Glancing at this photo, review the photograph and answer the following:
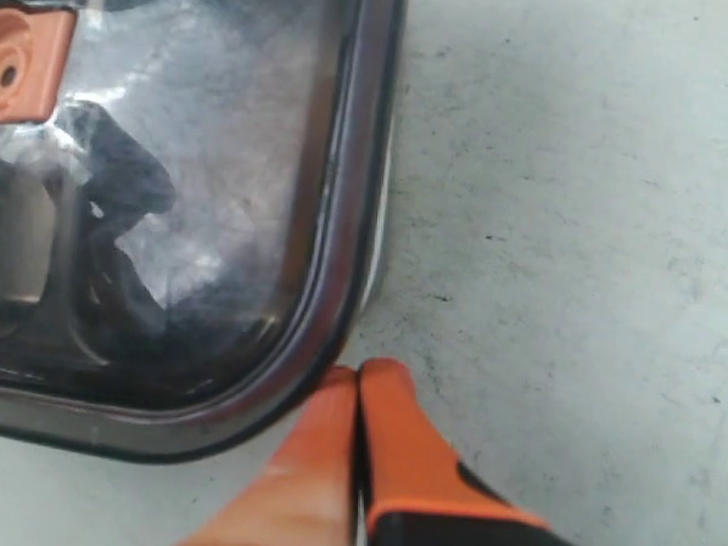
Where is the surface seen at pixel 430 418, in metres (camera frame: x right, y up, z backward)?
(0.020, -0.043, -0.179)

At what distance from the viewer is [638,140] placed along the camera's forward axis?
0.564 ft

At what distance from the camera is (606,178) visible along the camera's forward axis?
0.568 feet

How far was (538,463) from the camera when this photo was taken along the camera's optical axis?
0.17 meters

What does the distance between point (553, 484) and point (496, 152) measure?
0.10m

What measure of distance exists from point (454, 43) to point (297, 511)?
0.16m

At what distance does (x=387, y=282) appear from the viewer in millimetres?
186

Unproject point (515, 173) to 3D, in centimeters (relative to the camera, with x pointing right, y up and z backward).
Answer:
(4.5, 3.0, -18.0)

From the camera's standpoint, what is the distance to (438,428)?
0.586ft

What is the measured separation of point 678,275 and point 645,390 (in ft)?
0.11

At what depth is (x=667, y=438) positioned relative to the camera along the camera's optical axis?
0.16 meters

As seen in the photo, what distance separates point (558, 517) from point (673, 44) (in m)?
0.14

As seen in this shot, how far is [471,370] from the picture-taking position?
178 millimetres

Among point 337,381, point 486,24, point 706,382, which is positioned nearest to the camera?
point 337,381

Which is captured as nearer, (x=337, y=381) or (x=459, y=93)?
(x=337, y=381)

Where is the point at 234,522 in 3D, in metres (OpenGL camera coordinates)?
(-0.015, -0.028, -0.069)

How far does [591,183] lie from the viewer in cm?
17.4

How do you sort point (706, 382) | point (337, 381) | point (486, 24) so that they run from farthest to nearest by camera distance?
point (486, 24)
point (706, 382)
point (337, 381)

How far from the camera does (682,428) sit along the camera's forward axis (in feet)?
0.54

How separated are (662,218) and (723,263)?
0.063 ft

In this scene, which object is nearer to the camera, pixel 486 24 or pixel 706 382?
pixel 706 382

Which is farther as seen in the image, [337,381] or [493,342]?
[493,342]
